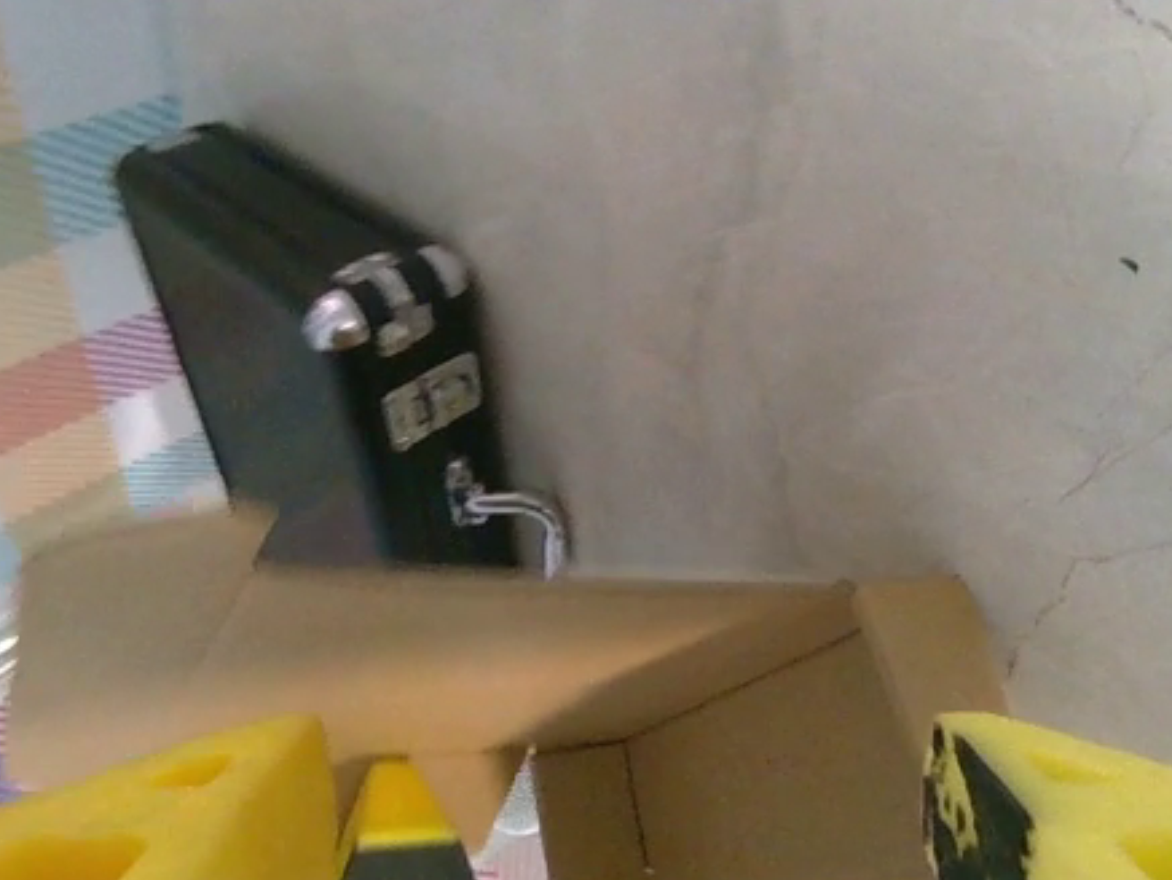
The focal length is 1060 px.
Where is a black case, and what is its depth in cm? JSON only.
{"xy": [320, 320], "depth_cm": 36.7}
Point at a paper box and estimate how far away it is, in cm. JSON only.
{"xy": [725, 731], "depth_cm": 36.4}
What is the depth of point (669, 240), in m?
0.306
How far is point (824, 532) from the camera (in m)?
0.313
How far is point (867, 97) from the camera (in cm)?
23.1
